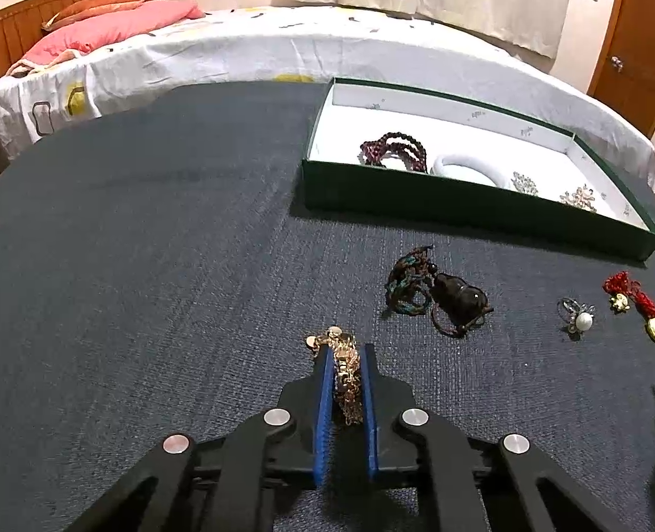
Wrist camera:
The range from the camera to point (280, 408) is 3 inches.
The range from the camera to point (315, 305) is 6 inches.
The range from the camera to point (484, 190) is 7 inches.
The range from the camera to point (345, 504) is 4 inches.
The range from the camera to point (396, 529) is 4 inches.
